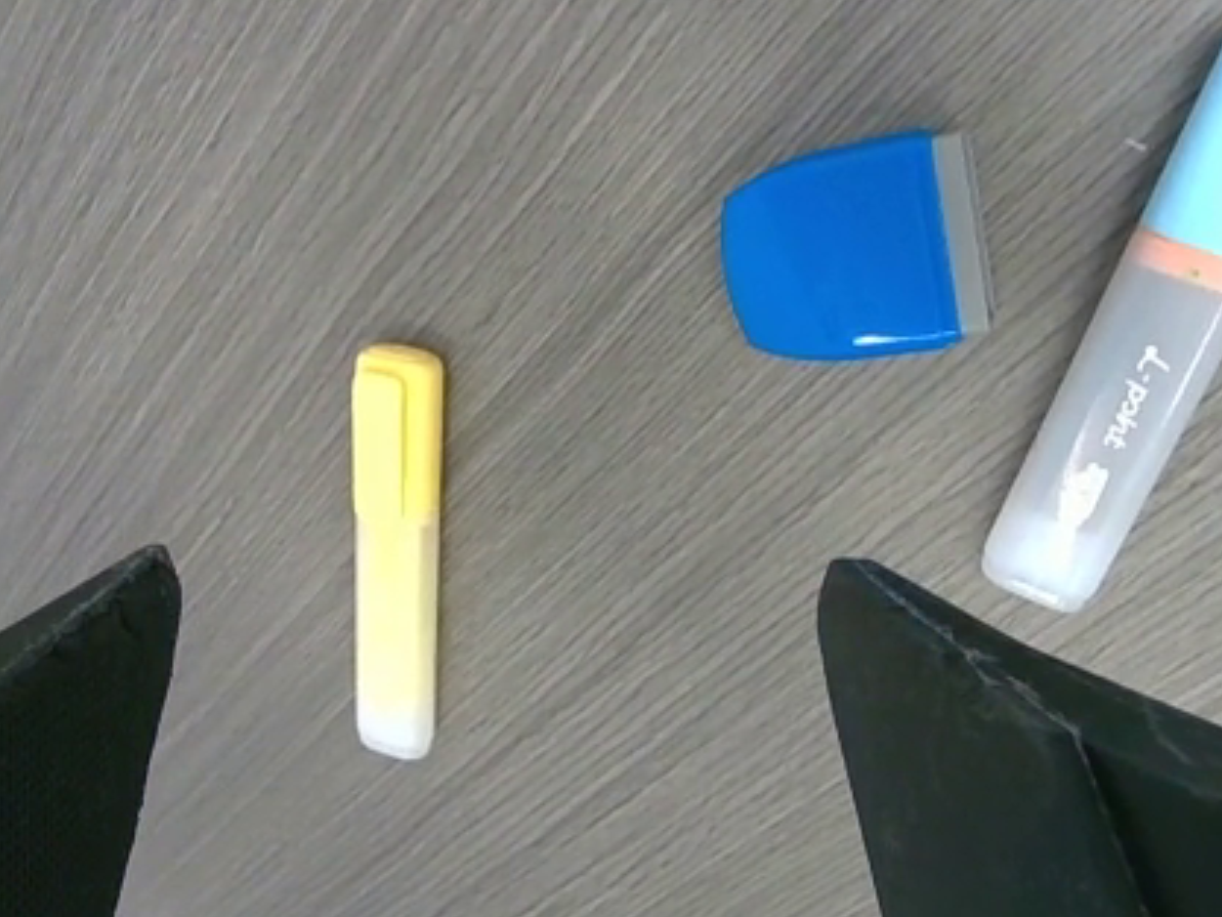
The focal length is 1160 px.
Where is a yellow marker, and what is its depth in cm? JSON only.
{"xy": [400, 376], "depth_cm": 28.9}
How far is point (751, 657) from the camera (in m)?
0.284
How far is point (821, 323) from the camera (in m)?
0.234
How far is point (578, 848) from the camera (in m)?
0.323
